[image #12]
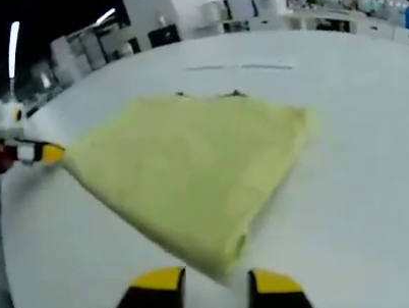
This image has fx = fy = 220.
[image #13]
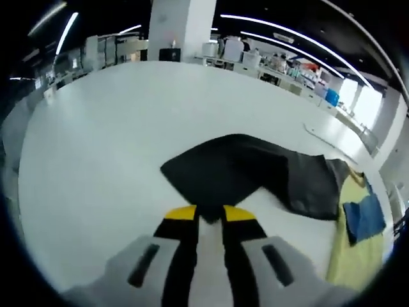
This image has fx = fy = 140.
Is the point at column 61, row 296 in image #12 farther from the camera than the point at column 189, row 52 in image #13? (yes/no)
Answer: No.
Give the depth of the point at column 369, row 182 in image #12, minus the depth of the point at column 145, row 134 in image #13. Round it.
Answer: -6 cm.
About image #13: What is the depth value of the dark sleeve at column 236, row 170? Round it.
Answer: ~17 cm.
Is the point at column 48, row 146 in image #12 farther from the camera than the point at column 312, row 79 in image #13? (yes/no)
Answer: No.
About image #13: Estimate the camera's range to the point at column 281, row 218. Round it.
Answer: ~12 cm.
